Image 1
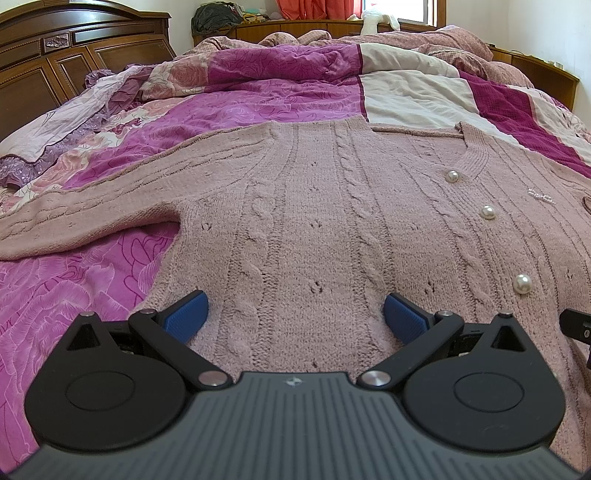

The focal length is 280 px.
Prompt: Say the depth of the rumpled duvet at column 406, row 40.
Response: 83.3 centimetres

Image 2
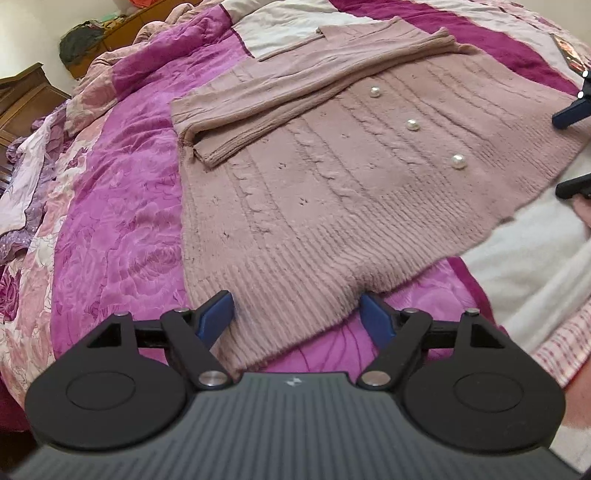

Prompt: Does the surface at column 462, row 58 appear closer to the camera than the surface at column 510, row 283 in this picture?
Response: no

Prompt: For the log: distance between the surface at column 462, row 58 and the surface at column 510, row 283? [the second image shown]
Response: 33.7 centimetres

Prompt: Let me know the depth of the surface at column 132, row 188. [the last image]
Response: 30.9 centimetres

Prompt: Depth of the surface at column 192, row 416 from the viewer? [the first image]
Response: 4.5 centimetres

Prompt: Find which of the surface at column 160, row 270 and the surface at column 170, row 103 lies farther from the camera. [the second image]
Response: the surface at column 170, row 103

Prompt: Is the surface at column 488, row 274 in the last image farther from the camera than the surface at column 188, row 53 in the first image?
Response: no

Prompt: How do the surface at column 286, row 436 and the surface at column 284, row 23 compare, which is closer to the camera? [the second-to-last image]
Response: the surface at column 286, row 436

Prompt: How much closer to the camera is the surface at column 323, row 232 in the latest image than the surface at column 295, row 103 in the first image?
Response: 30.0 centimetres

